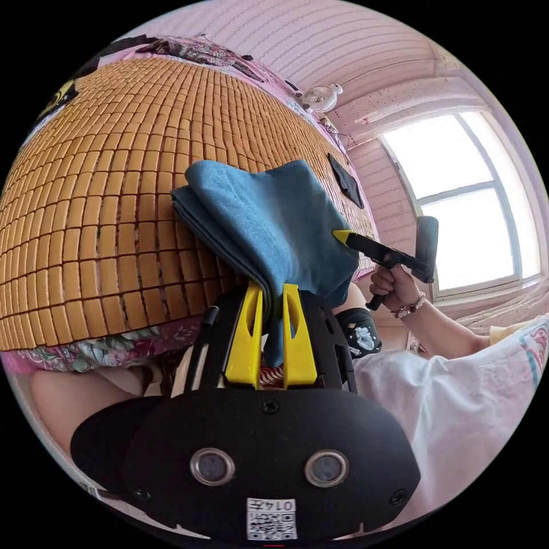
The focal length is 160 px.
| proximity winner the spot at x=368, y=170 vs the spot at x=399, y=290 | the spot at x=399, y=290 |
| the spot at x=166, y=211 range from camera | 17.5cm |
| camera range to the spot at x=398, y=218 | 133.9cm |
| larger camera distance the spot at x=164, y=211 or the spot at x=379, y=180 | the spot at x=379, y=180 |
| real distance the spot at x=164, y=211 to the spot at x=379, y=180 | 201.6cm |
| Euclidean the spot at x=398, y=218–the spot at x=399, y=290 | 166.0cm |
